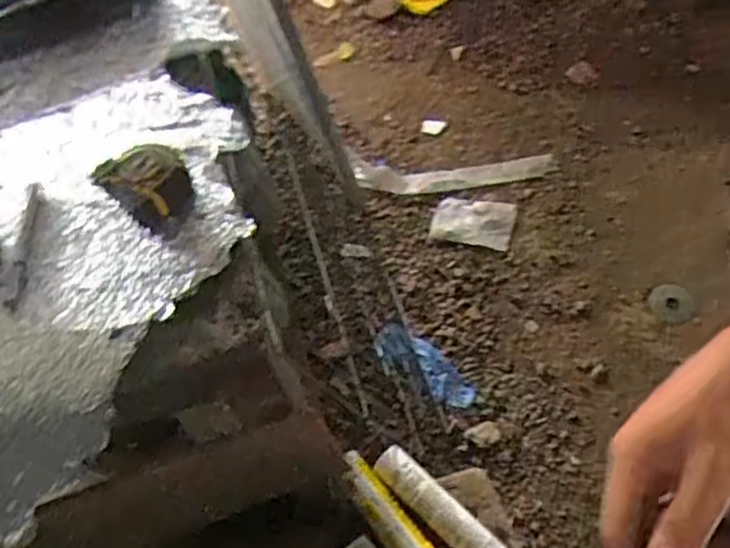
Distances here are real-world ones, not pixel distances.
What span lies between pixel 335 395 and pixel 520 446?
40.4cm

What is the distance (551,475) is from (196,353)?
3.408ft

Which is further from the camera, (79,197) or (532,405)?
(532,405)

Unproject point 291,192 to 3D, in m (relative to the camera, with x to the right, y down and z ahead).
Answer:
(-0.186, -0.207, 1.665)

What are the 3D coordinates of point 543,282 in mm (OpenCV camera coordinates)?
(433, 21, 1593)

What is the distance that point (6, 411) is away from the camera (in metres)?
0.504

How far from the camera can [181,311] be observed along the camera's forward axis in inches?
21.13

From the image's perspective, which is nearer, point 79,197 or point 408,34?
point 79,197

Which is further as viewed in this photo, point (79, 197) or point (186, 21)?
point (186, 21)

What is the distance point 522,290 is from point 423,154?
1.649 ft

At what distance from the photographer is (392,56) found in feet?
6.784

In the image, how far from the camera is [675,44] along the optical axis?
5.949 feet

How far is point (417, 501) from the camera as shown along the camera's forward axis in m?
0.898

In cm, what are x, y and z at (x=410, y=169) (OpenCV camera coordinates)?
(12.4, -28.2, 178.2)

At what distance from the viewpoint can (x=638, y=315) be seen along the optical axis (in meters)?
1.535

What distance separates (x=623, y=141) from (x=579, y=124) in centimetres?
13.5

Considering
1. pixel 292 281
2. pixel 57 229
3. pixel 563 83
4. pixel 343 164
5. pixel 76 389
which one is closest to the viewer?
pixel 76 389

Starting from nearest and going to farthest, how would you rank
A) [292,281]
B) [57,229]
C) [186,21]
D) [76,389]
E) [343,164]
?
1. [76,389]
2. [57,229]
3. [186,21]
4. [292,281]
5. [343,164]

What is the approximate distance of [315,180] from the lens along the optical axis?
1.695 meters

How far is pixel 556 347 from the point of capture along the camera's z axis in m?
1.501

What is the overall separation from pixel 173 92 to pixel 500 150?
1.337m

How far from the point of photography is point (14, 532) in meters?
0.481

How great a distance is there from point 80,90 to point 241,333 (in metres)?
0.357
